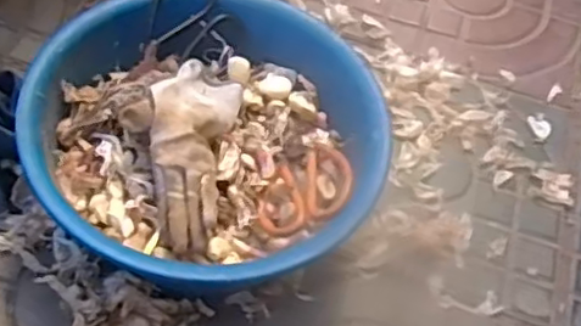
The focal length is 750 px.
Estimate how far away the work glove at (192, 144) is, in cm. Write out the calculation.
Opposite edges: (202, 64), (163, 245)
True size ≈ 17.4 cm
Apparent size = √((202 − 163)² + (245 − 64)²) = 185 px
Depth = focal length × true size ÷ apparent size = 750 × 17.4 ÷ 185 = 70.5 cm
